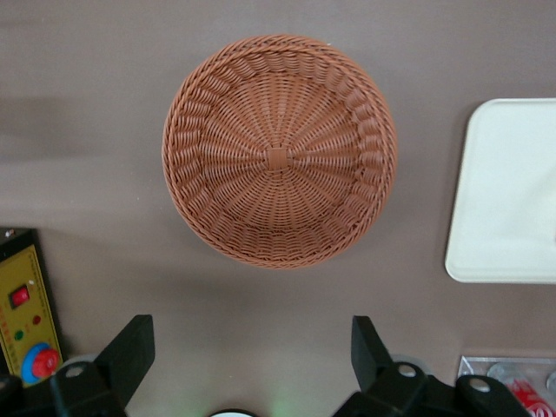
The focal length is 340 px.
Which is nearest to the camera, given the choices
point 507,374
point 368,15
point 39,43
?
point 368,15

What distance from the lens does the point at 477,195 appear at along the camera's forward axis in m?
0.47

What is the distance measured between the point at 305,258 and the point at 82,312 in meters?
0.41

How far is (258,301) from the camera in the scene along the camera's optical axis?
0.55m

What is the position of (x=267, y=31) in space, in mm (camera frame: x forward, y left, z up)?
(421, 17, 228)

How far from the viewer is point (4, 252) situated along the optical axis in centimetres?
46.9

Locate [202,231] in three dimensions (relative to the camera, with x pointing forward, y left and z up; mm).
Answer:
(456, 105, -25)

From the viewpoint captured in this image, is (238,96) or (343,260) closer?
(238,96)

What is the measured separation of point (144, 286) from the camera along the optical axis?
551mm

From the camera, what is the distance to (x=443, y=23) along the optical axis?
40.9 cm

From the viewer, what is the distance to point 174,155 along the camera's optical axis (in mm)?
428

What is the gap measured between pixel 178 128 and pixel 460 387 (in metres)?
0.40

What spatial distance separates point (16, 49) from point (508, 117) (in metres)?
0.65

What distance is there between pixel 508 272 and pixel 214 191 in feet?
1.50

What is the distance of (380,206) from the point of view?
1.404 feet

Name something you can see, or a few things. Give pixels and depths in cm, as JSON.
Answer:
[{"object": "basket", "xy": [278, 160], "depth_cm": 46.2}]

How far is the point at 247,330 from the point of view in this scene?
57.1 cm

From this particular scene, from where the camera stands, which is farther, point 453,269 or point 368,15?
point 453,269
